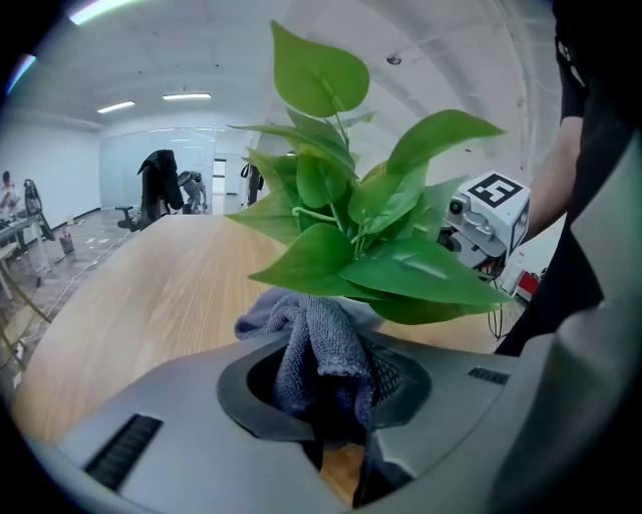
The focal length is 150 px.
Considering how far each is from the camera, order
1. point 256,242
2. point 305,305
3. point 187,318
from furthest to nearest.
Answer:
point 256,242 > point 187,318 > point 305,305

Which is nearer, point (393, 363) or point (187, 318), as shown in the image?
point (393, 363)

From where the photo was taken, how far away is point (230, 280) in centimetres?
22.8

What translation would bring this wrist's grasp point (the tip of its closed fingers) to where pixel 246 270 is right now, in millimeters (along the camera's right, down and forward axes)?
(-144, -27, 153)

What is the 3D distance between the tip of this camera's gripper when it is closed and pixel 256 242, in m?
0.340

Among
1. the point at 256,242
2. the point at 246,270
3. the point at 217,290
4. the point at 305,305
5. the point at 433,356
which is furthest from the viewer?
the point at 256,242

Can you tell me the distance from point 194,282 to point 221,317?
0.307 feet

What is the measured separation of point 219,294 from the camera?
194mm

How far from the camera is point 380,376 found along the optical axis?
0.200ft

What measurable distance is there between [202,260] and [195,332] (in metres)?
0.175

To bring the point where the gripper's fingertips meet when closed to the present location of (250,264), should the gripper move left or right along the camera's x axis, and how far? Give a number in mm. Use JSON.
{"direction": "left", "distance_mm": 146}

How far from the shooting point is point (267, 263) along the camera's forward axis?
0.301m

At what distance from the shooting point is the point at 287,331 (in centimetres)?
9.2

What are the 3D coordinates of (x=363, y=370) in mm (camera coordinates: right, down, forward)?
(21, 56, 62)

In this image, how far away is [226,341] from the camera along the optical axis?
0.136m

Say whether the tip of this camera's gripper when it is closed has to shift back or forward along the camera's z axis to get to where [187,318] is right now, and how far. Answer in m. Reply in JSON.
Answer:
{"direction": "forward", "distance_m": 0.033}

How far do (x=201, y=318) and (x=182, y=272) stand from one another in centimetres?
12.3

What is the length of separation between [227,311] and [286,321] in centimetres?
12.3

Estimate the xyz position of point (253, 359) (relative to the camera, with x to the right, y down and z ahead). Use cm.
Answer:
(-3.2, 4.9, 6.1)

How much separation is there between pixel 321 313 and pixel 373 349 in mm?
38

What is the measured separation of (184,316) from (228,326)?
0.062 meters

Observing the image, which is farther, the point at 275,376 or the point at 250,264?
the point at 250,264

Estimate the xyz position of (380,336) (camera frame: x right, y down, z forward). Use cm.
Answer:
(3.9, 5.2, 8.7)

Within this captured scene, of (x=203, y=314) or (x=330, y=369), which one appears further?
(x=203, y=314)

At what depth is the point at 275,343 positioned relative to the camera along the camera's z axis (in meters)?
0.077

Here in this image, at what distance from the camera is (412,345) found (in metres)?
0.070

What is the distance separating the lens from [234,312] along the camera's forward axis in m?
0.174
